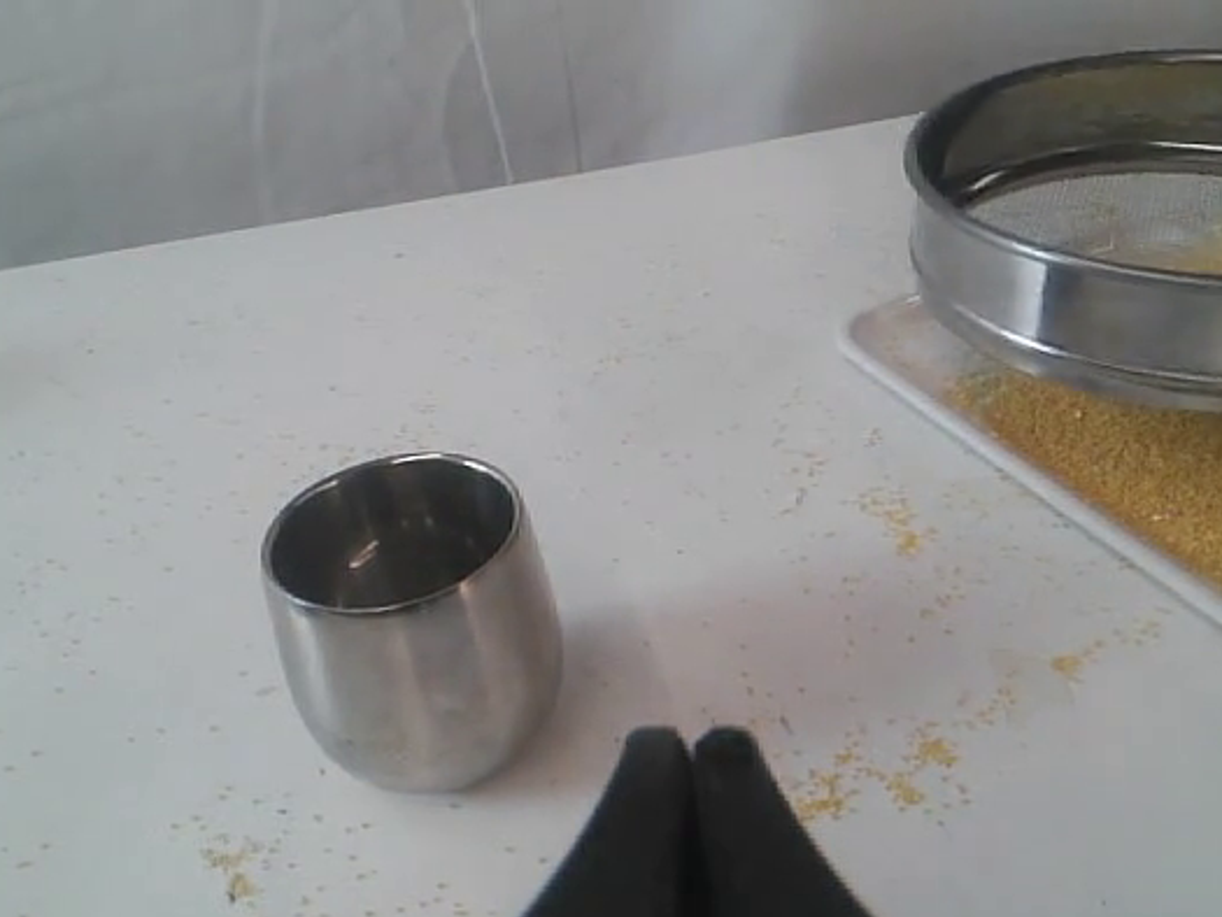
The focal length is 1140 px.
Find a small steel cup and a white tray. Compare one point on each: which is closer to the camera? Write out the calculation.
Small steel cup: at (406, 580), depth: about 32.8 cm
White tray: at (897, 343), depth: about 50.2 cm
Compare the depths: 32.8 < 50.2
Closer to the camera: small steel cup
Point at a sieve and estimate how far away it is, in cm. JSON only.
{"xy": [1062, 173], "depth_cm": 51.6}
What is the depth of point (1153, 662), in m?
0.336
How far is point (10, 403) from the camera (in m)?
0.515
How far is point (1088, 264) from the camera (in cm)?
34.5
